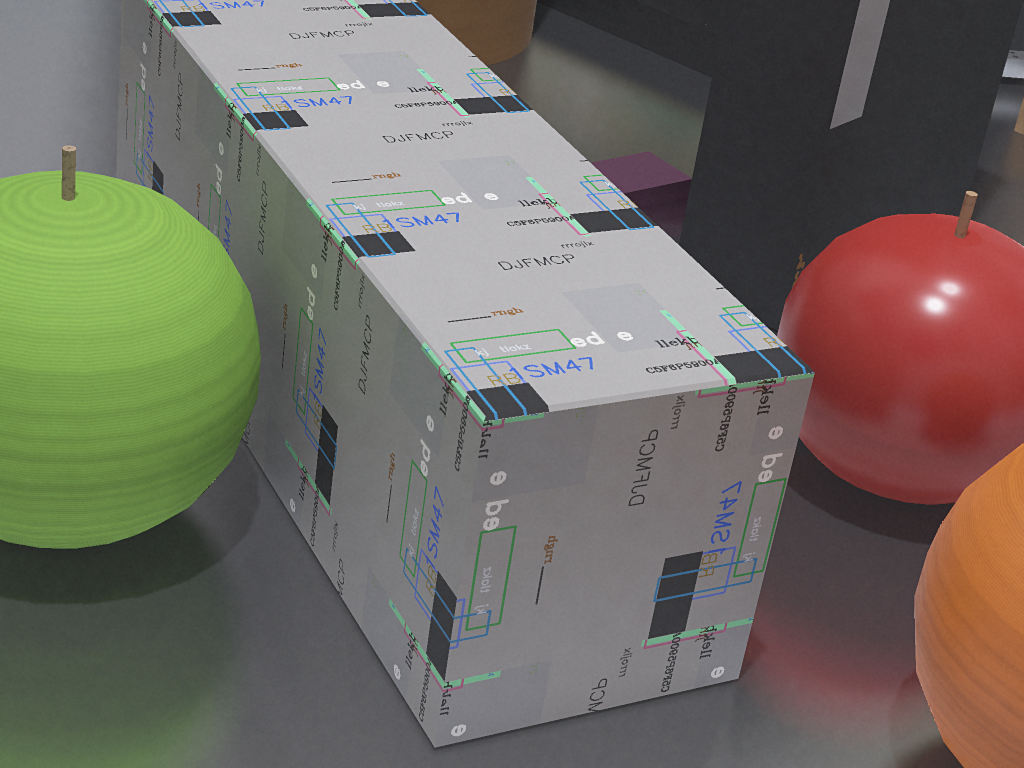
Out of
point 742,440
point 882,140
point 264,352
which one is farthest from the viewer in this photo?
point 882,140

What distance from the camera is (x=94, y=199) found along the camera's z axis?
366mm

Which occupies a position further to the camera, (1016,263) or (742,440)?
(1016,263)

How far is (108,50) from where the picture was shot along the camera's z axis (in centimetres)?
60.3

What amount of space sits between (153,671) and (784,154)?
0.701ft

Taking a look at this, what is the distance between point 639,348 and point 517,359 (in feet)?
0.076

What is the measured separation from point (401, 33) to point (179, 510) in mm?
135

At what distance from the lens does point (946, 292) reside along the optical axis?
0.409m

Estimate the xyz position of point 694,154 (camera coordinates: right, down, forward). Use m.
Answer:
(0.056, -0.070, 0.595)

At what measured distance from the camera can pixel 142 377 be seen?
35.2cm

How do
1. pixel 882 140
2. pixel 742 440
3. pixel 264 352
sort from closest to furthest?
pixel 742 440 < pixel 264 352 < pixel 882 140

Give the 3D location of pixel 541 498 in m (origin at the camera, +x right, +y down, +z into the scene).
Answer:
(0.005, 0.019, 0.331)

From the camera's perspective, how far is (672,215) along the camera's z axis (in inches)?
21.28

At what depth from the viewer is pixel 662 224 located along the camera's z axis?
1.771 ft

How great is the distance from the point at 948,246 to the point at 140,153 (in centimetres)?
19.3

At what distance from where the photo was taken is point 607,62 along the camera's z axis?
2.134 feet

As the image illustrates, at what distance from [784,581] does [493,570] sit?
0.322 feet

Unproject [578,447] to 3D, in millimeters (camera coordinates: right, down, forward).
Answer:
(11, 11, 328)

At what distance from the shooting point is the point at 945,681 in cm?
33.8

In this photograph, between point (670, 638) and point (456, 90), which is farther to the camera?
point (456, 90)

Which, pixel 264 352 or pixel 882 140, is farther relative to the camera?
pixel 882 140

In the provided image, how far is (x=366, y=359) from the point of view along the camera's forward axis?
0.358 meters

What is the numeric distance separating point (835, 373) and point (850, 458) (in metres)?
0.020
